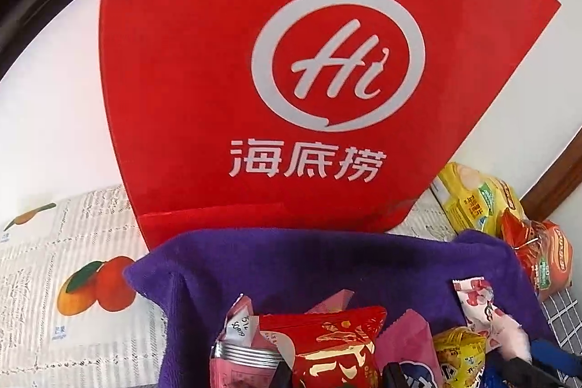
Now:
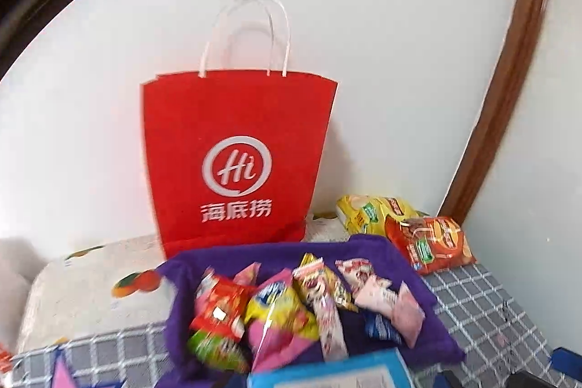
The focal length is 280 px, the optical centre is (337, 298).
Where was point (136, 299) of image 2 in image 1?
[93, 324]
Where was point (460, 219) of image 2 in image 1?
[541, 216]
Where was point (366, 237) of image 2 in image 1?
[485, 239]
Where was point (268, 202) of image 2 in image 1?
[380, 157]
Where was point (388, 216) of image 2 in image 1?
[507, 210]
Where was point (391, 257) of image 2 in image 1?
[514, 281]
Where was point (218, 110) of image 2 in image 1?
out of view
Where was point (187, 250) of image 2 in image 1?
[189, 230]
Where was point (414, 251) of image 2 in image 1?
[537, 273]
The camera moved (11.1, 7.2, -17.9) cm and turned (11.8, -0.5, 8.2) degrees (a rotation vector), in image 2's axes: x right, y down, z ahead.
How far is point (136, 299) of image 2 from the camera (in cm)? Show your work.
Same point in image 1: (93, 324)
Lens distortion: too large to triangulate
Depth by eye ~ 31.3 cm
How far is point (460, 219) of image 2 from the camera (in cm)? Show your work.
Same point in image 1: (541, 216)
Lens distortion: too large to triangulate
Depth by eye ~ 71.6 cm
